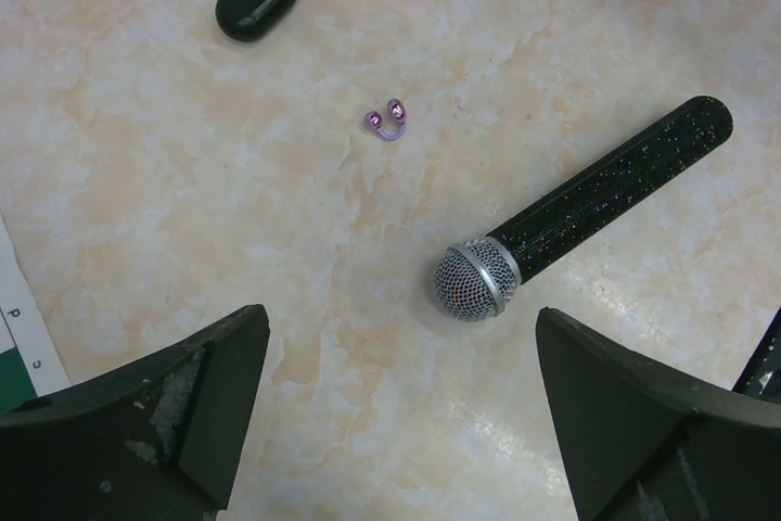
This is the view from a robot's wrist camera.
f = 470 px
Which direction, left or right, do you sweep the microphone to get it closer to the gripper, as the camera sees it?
left
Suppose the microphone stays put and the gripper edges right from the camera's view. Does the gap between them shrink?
yes
